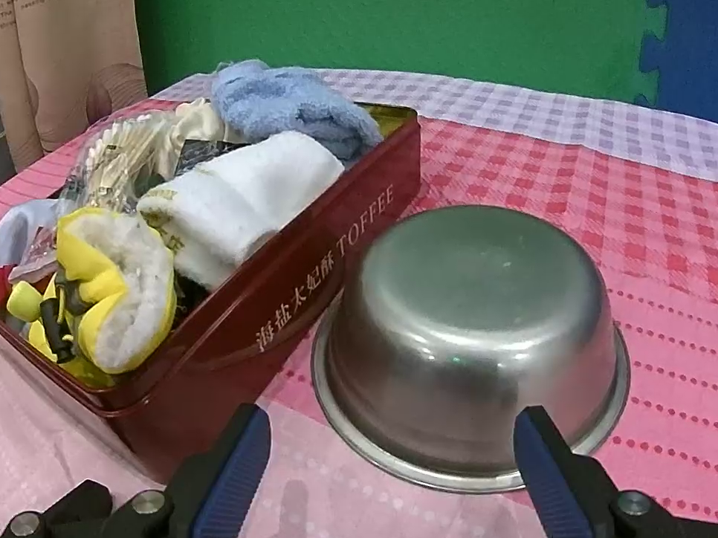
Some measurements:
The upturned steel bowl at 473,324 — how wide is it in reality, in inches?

4.3 inches

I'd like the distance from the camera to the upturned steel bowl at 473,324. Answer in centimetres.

13.6 centimetres

